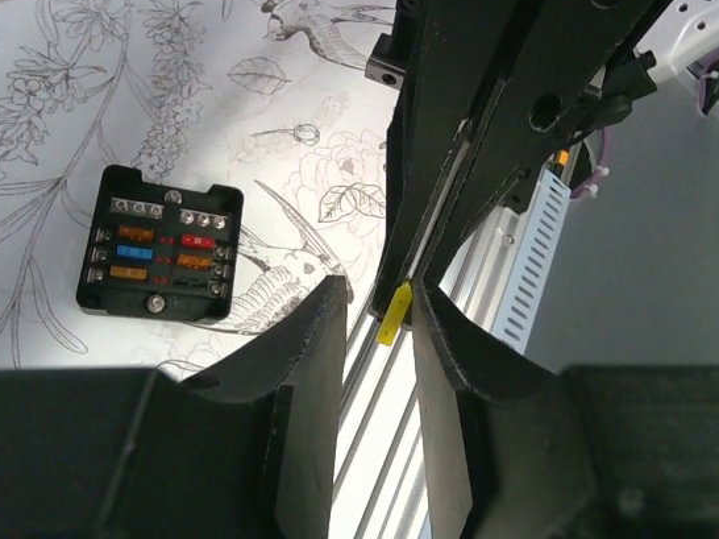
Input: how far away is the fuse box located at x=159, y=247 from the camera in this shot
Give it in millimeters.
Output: approximately 318 mm
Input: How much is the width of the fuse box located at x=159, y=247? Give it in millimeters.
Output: approximately 86 mm
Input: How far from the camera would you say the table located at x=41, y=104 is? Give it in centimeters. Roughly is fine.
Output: approximately 33 cm
